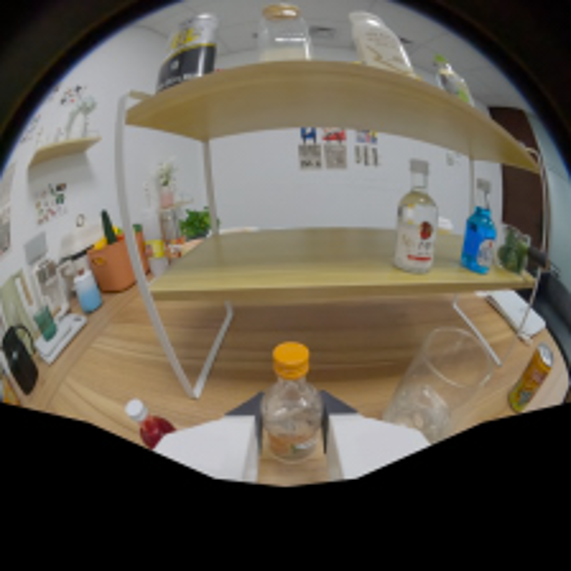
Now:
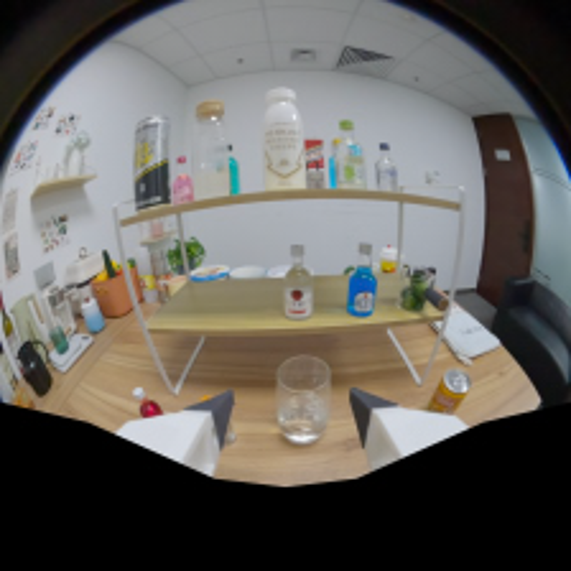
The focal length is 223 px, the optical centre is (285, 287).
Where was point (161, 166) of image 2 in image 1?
[207, 47]
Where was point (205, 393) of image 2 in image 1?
[242, 395]
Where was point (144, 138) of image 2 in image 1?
[189, 26]
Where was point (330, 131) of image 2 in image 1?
hidden
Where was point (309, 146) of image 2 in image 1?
hidden
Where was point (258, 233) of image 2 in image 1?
[276, 205]
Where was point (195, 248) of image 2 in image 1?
[208, 219]
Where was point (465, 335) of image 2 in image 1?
[520, 313]
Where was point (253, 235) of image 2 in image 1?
[270, 208]
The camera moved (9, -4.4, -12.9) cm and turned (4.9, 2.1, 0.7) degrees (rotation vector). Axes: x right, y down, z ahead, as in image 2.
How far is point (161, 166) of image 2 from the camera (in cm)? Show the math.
Match in image 1: (207, 47)
Lens distortion: too large to triangulate
Estimated depth ≈ 23.1 cm
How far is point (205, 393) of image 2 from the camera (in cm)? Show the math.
Match in image 1: (242, 395)
Lens distortion: too large to triangulate
Estimated depth ≈ 36.8 cm
